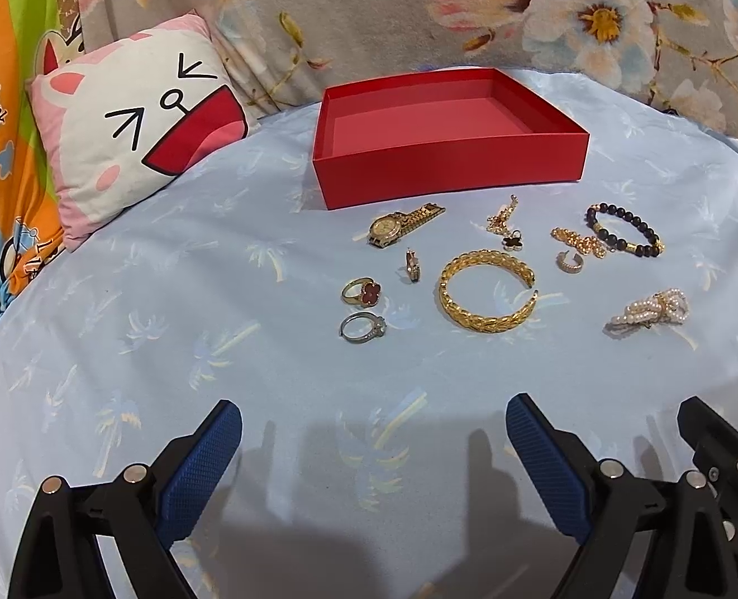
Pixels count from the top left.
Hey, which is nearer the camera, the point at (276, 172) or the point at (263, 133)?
the point at (276, 172)
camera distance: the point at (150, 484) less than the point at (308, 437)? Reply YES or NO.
YES
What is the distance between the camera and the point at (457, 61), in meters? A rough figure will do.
0.42m
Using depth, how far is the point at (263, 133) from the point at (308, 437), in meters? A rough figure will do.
0.42m
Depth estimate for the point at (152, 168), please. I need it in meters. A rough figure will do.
0.39m
